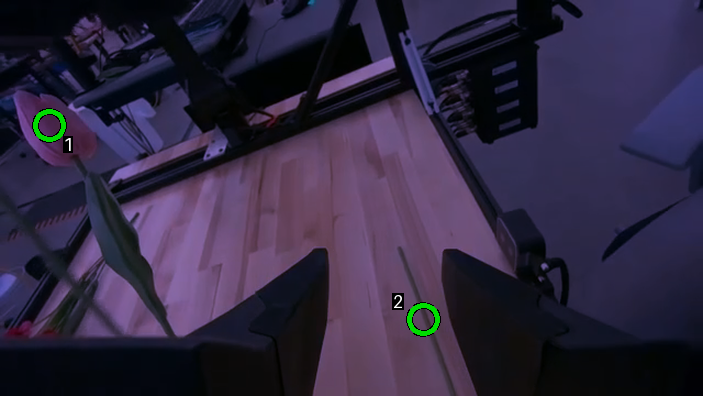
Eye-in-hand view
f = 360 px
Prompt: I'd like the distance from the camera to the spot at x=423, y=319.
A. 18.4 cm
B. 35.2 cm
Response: B

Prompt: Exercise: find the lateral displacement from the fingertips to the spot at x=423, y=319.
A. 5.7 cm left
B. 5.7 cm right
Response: B

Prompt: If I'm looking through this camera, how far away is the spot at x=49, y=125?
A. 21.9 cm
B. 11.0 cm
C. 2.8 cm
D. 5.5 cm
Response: A

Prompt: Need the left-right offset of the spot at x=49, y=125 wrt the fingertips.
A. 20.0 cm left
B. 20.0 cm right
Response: A

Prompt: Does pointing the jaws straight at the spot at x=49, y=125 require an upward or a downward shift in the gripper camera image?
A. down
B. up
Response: B

